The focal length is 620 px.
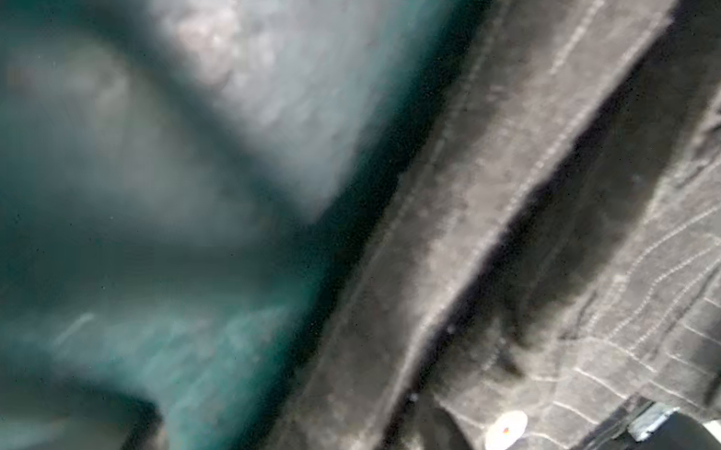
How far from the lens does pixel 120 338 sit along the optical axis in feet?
0.245

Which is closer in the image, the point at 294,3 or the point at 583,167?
the point at 294,3

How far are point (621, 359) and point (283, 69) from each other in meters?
0.176

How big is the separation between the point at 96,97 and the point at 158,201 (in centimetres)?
1.5

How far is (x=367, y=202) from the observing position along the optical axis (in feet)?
0.290

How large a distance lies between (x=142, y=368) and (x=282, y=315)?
22 millimetres

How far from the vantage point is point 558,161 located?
3.66 inches

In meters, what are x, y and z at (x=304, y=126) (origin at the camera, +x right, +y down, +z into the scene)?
(-0.007, -0.011, 0.069)

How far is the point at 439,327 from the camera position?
98mm

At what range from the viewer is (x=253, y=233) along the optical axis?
3.01 inches

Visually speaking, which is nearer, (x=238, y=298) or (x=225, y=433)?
(x=238, y=298)

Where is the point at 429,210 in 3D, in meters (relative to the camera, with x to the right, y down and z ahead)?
(0.008, -0.002, 0.083)

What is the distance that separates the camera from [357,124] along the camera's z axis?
7.4 cm

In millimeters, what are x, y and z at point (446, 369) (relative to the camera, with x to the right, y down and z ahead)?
(13, 21, 110)

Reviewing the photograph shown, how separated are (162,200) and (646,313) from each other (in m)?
0.165

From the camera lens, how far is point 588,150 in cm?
9.5

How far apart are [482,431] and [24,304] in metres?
0.086

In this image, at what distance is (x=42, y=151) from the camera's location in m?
0.050

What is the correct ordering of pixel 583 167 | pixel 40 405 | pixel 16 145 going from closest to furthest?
pixel 16 145 → pixel 40 405 → pixel 583 167

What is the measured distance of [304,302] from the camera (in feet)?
0.315

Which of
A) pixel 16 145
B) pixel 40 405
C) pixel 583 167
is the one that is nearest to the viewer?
pixel 16 145
